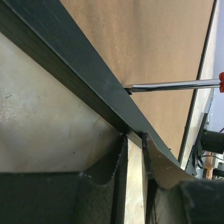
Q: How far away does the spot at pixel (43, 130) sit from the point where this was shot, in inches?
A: The spot at pixel (43, 130) lies at roughly 3.5 in from the camera.
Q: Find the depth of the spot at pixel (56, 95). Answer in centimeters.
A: The z-distance from the camera to the spot at pixel (56, 95) is 9.3 cm.
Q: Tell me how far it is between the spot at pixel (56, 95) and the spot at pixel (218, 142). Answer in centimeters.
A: Going straight from the spot at pixel (56, 95) to the spot at pixel (218, 142) covers 54.9 cm.
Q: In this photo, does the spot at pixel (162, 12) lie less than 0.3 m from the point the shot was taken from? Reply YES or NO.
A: YES.
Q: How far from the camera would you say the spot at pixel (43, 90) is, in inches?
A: Along the camera's viewing axis, the spot at pixel (43, 90) is 3.4 in out.
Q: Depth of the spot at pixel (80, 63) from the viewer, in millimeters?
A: Measured from the camera, the spot at pixel (80, 63) is 89 mm away.
